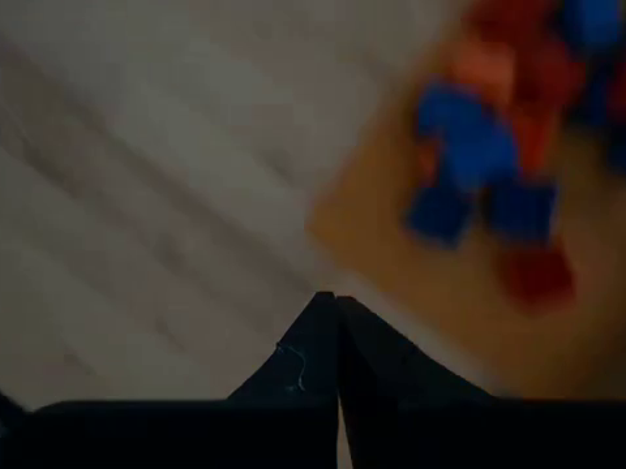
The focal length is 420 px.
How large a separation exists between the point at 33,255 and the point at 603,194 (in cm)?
37.3

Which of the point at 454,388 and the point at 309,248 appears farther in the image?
the point at 309,248

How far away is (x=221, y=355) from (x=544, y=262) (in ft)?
0.684

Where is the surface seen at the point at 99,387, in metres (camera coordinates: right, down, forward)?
(-0.149, 0.107, 0.289)

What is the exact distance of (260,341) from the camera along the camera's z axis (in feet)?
0.924

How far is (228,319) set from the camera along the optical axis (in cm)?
28.1

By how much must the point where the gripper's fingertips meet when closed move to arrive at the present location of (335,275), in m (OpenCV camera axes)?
(0.008, 0.008, 0.166)

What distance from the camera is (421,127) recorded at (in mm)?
243

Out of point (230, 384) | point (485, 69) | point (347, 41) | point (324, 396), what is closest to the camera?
point (324, 396)

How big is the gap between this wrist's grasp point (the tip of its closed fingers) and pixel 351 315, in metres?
0.019

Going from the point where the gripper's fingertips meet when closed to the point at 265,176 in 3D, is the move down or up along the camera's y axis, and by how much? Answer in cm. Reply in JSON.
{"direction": "up", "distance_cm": 5.6}

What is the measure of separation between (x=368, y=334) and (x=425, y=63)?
22.8 centimetres

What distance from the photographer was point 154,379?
28.7 cm

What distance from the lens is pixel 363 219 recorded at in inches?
10.71

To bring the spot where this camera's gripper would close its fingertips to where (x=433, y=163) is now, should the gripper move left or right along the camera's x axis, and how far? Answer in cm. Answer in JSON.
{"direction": "right", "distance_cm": 6.2}

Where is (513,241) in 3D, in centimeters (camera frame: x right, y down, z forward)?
(12.2, 0.4, 26.3)

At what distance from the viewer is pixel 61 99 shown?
0.275 m

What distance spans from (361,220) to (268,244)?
0.205 feet

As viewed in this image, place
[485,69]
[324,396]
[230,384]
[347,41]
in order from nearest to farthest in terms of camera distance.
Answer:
[324,396]
[485,69]
[347,41]
[230,384]

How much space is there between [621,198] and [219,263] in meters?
0.253

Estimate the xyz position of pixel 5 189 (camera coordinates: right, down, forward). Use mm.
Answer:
(-211, -31, 281)

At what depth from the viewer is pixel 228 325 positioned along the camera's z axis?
28.2cm

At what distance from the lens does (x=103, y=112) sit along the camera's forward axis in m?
0.275

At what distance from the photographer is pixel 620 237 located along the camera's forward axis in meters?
0.264

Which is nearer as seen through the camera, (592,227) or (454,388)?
(454,388)

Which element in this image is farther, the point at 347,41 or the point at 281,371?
the point at 347,41

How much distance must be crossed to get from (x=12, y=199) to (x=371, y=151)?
9.64 inches
